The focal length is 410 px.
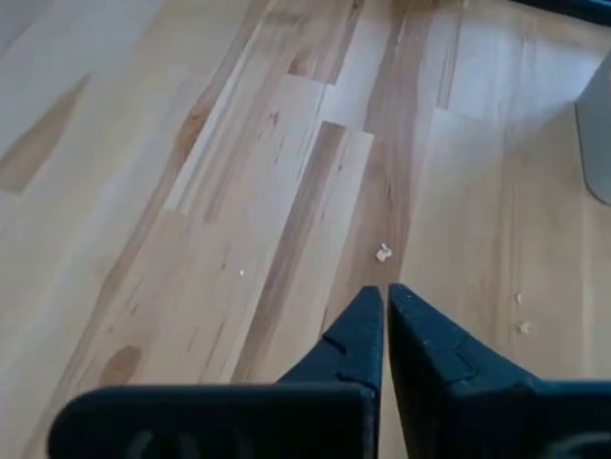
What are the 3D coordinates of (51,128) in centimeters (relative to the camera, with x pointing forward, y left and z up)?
(33.0, 19.0, 7.6)

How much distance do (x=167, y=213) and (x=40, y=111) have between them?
0.137 metres

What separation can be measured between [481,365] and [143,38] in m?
0.400

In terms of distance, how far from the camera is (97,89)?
0.347 meters

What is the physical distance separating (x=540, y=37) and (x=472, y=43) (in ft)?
0.251

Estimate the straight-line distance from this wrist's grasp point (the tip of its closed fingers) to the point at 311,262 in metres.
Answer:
0.183

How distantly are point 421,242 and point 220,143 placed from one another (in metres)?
0.172

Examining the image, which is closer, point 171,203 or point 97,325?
point 97,325

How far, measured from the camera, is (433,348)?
0.068 meters

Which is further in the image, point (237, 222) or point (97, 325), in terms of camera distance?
point (237, 222)

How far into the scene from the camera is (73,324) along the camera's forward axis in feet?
0.883

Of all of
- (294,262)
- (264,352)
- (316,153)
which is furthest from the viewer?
(316,153)

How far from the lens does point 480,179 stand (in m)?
0.322

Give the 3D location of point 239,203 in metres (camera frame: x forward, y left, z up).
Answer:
(0.308, 0.047, 0.019)

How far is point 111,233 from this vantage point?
0.295 m

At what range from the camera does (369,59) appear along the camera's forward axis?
373 mm

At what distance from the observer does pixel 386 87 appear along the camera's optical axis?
359 mm

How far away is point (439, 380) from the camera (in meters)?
0.059

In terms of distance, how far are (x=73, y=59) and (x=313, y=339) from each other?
0.998 feet

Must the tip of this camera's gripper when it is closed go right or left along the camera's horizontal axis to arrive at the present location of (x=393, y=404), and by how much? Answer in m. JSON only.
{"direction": "right", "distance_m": 0.033}

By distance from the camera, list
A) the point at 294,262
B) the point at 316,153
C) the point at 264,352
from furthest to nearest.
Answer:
the point at 316,153 → the point at 294,262 → the point at 264,352

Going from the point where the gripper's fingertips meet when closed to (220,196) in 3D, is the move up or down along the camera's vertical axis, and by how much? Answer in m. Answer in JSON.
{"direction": "up", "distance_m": 0.042}

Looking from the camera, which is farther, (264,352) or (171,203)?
(171,203)

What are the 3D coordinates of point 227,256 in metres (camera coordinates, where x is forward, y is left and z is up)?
(0.290, 0.053, -0.019)

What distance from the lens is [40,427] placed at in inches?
9.63

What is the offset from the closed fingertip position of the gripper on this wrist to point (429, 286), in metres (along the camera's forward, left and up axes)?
(0.175, -0.066, -0.021)

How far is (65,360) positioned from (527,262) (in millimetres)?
314
